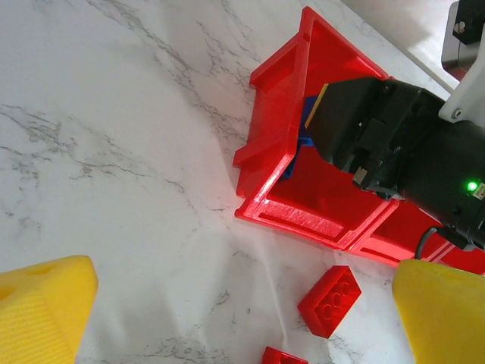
Given the location of the bin located at (295,216), what camera-frame translation (left/right, up/down, forward/back) would bring the loose red lego located at (334,301) to it? Answer in cm.

4.3 cm left, 8.4 cm up and 3.2 cm back

Is the width of the loose red lego located at (334,301) shorter than 2 cm?

no

